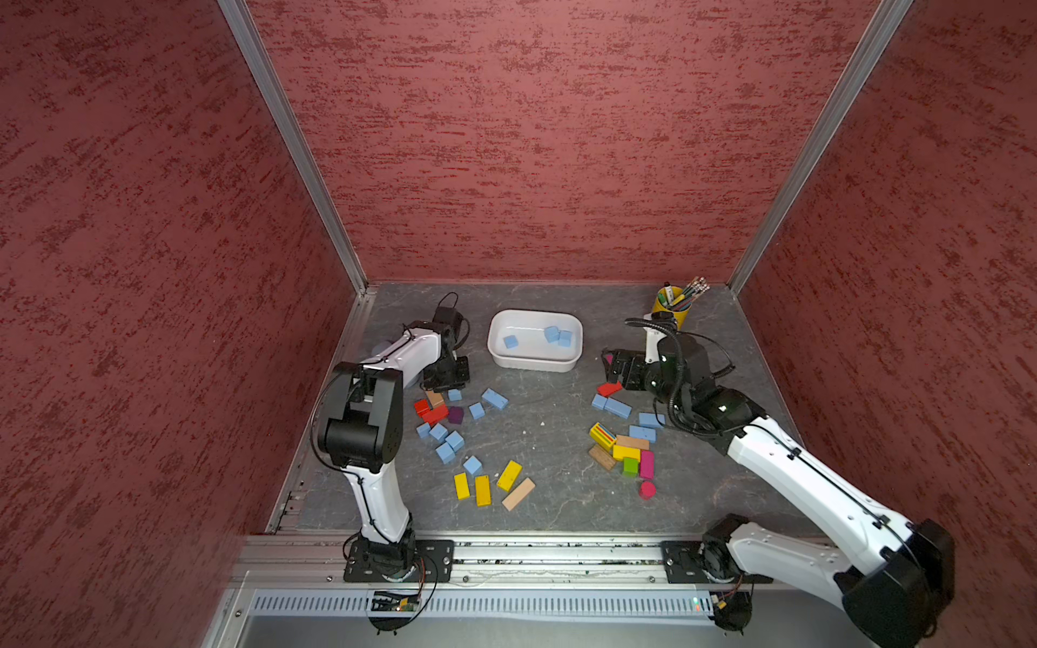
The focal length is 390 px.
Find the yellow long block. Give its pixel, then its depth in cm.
(509, 477), 85.0 cm
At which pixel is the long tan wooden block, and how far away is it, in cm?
(512, 499), 82.1 cm
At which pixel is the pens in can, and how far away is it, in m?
(681, 301), 1.017 m
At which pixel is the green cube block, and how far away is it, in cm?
(630, 468), 84.6 cm
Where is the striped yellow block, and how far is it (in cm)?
(600, 434), 89.9 cm
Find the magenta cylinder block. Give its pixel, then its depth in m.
(647, 490), 0.828 m
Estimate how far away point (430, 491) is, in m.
0.843
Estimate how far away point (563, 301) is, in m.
1.197
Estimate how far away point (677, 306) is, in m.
1.031
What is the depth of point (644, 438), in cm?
90.6
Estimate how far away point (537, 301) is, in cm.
120.0
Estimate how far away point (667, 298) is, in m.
1.076
